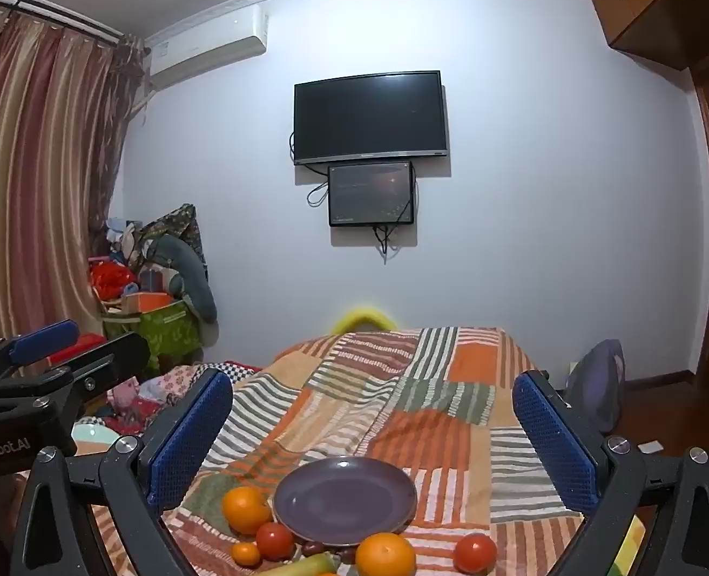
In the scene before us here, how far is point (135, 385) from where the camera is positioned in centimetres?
96.5

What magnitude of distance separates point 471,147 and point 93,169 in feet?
7.16

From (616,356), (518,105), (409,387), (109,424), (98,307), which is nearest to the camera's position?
(409,387)

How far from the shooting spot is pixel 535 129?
130.3cm

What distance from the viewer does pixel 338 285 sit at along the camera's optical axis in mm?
1633

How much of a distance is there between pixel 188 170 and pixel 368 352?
1583 mm

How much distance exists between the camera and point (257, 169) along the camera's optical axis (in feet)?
5.31

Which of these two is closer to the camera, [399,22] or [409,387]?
[409,387]

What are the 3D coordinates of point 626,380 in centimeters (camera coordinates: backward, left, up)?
(-139.1, -154.6, -54.8)

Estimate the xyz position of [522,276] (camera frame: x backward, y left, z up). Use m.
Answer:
(-1.440, -0.792, 0.051)

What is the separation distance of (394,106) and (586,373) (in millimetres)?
1540

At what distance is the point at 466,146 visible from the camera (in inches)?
54.92

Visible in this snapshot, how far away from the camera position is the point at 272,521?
13.47 inches

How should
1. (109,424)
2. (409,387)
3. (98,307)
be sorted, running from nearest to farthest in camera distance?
1. (409,387)
2. (109,424)
3. (98,307)

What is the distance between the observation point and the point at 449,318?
1547 millimetres

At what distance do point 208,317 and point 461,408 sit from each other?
4.934 ft

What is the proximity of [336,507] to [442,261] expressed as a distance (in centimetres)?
128.2

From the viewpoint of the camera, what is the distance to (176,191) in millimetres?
1741

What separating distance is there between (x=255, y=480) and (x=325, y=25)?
78.03 inches

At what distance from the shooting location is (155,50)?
4.894 feet

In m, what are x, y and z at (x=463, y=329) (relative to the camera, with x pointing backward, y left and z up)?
(-0.931, -0.314, -0.120)

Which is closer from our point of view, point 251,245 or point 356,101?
point 356,101
